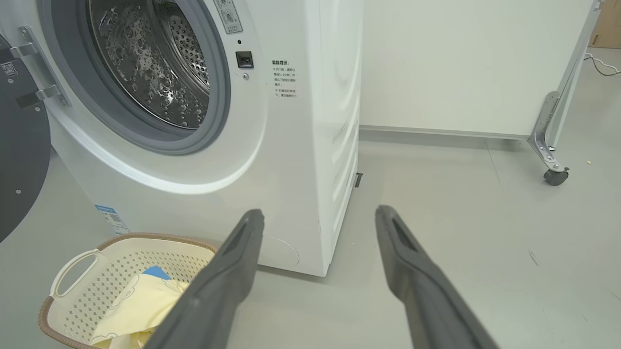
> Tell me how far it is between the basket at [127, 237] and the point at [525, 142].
126.7 cm
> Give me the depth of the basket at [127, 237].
59.7 cm
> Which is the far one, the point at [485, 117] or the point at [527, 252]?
the point at [485, 117]
